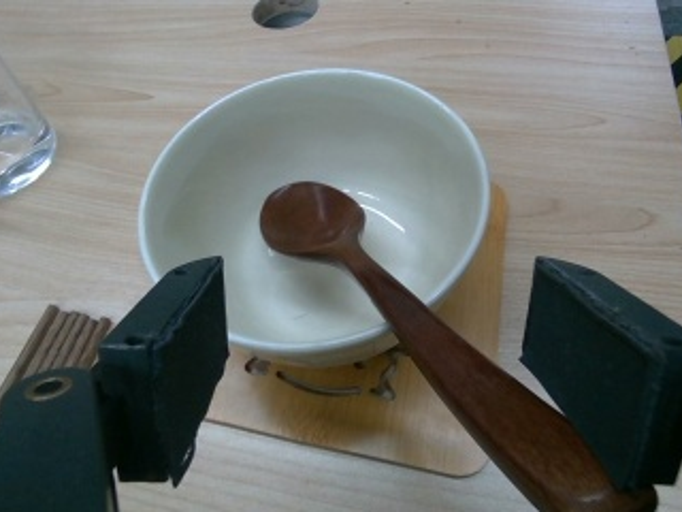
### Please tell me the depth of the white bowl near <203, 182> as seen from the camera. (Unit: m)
I'd say 0.187 m.

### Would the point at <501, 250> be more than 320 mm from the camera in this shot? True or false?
False

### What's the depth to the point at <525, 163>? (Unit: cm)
About 24.3 cm from the camera.

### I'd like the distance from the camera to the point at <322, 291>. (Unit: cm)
20.5 cm, roughly.

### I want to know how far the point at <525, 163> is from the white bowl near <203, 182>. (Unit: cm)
Around 16.3 cm.

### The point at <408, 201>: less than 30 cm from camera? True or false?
True

